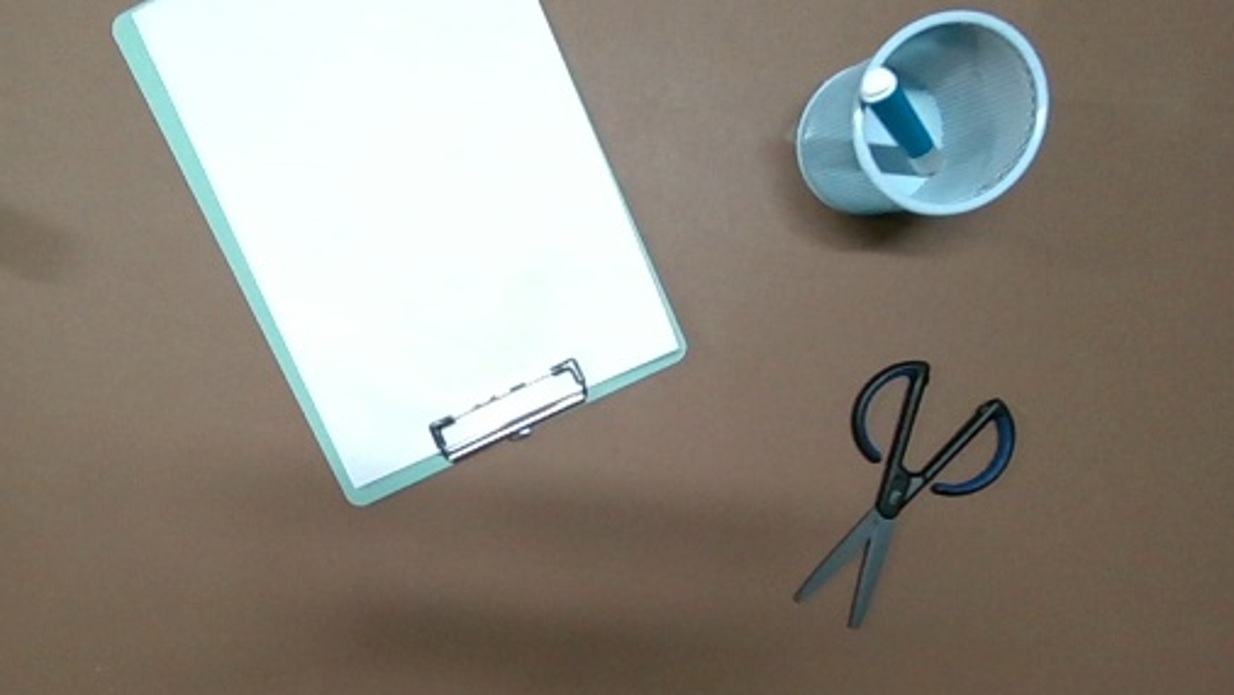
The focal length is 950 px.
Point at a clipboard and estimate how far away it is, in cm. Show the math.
Position in the image: (369, 110)
Edges: (230, 261), (578, 96)
Span in the image = √((578 − 230)² + (261 − 96)²) = 385 px
Real span ≈ 22.0 cm
Distance = focal length × real span / span in the image = 950 × 22.0 / 385 = 54.3 cm
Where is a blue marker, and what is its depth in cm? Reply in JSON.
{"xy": [884, 93], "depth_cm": 41.3}
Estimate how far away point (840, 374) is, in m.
0.550
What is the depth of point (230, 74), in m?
0.529
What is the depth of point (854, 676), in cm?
58.4
